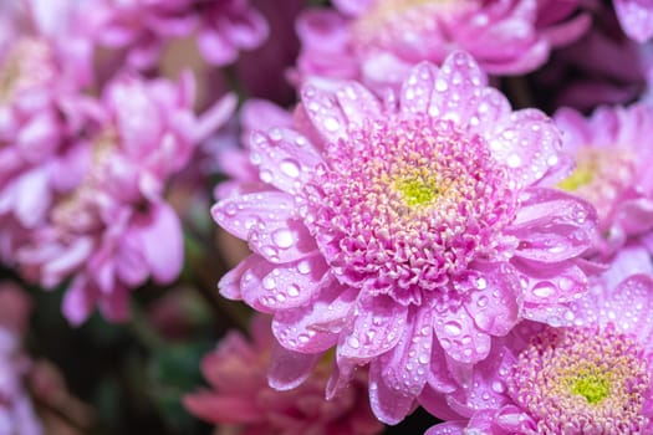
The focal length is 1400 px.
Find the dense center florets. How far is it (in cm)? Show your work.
Location: (408, 206)
Edge pixels: (314, 231), (505, 179)
Apparent size = √((505 − 314)² + (231 − 179)²) = 198 px
True size ≈ 3.0 cm
Distance from the camera = focal length × true size / apparent size = 1400 × 3.0 / 198 = 21.2 cm
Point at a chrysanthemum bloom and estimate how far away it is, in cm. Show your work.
Location: (407, 228)
Edge pixels: (220, 283), (590, 205)
Apparent size = √((590 − 220)² + (283 − 205)²) = 378 px
True size ≈ 5.7 cm
Distance from the camera = focal length × true size / apparent size = 1400 × 5.7 / 378 = 21.1 cm
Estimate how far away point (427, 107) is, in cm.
22.1
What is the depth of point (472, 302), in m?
0.21
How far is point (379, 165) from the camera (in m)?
0.21
